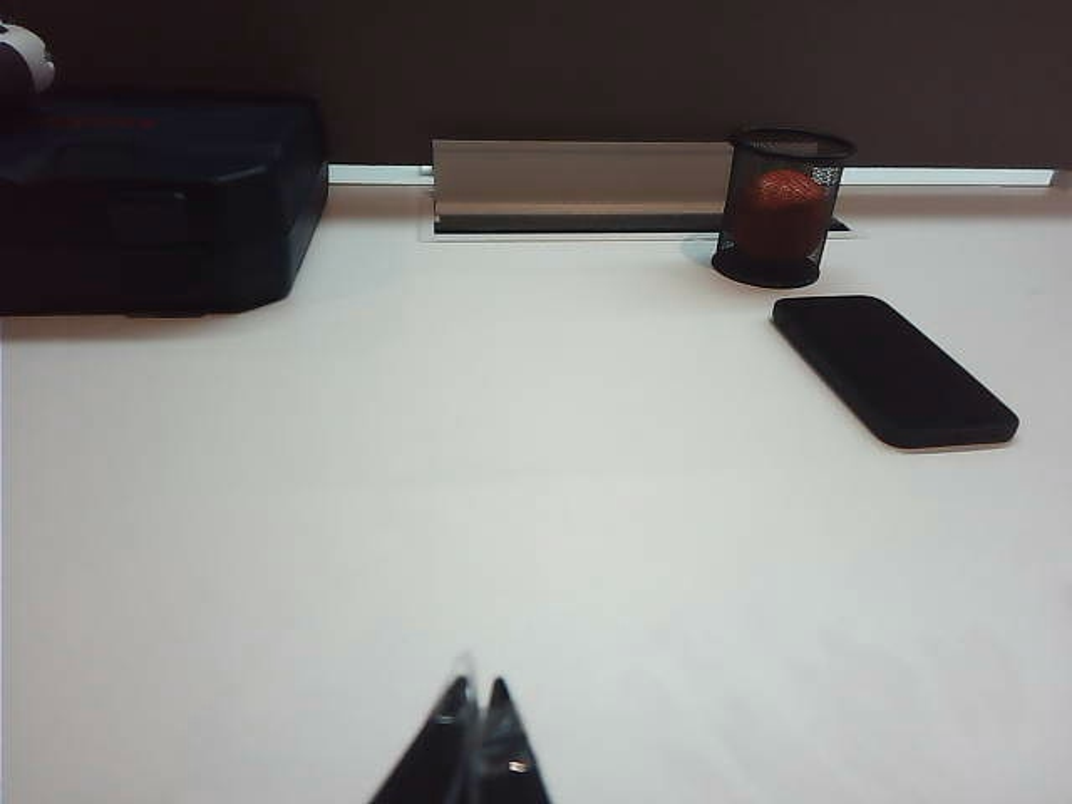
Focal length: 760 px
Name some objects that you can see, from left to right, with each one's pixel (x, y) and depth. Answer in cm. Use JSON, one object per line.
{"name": "white and black object", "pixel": [27, 67], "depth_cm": 52.3}
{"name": "black case", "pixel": [133, 205], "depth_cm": 44.8}
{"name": "red ball", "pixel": [783, 213], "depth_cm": 54.9}
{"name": "black mesh cup", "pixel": [784, 183], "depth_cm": 54.2}
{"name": "black rectangular phone", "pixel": [901, 386], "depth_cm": 43.4}

